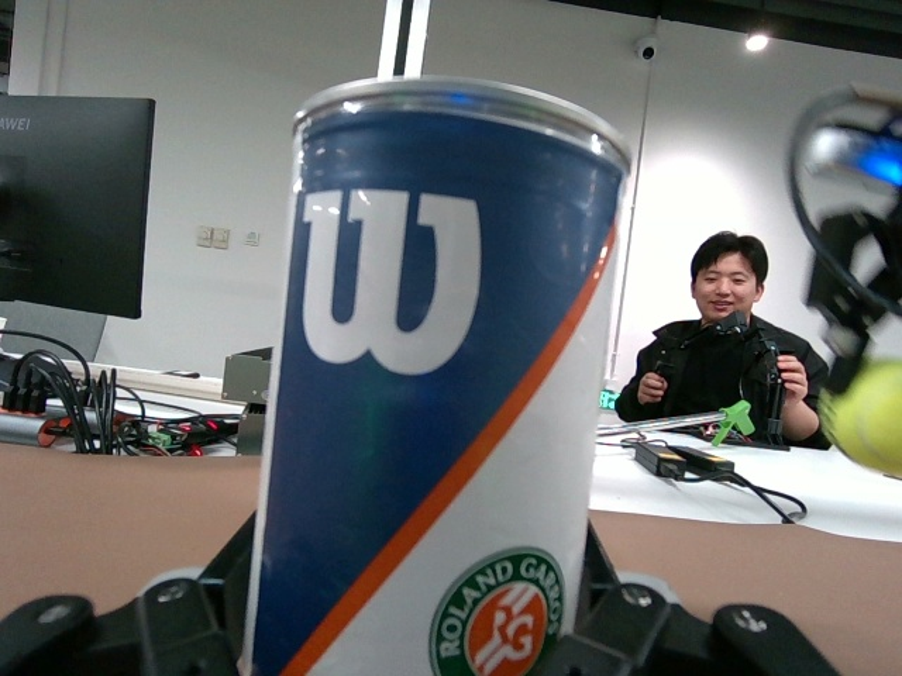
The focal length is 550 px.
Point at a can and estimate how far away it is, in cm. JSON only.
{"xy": [439, 380], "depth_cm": 9.2}
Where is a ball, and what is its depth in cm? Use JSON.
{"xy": [867, 417], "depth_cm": 33.6}
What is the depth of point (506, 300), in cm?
9.3
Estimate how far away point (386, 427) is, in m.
0.09
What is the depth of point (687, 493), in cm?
72.7
